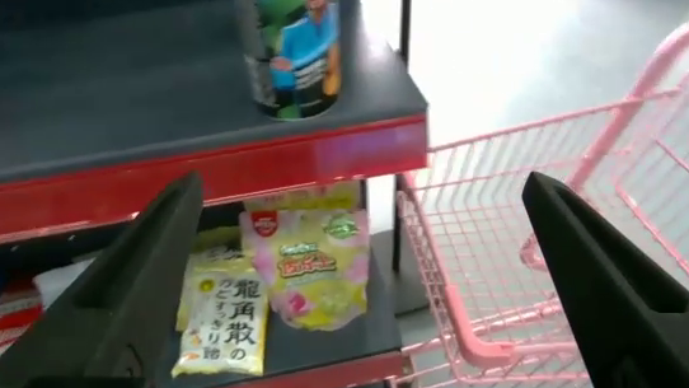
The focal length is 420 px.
| the green can at pixel column 298, row 42 distance to camera | 0.26 meters |
| camera-to-pixel column 218, row 341 distance | 0.61 meters |
| farthest of pixel column 277, row 32 and pixel column 172, row 355 | pixel column 172, row 355 |
| further back: pixel column 131, row 87 or pixel column 145, row 136 | pixel column 131, row 87 |
| depth at pixel column 614, row 276 | 0.09 meters |
| line length the green can at pixel column 298, row 42 to pixel column 145, row 136 | 0.13 meters |
| pixel column 106, row 47 depth estimate | 0.43 meters |
| straight-line distance pixel column 106, row 47 to pixel column 218, row 341 | 0.41 meters |
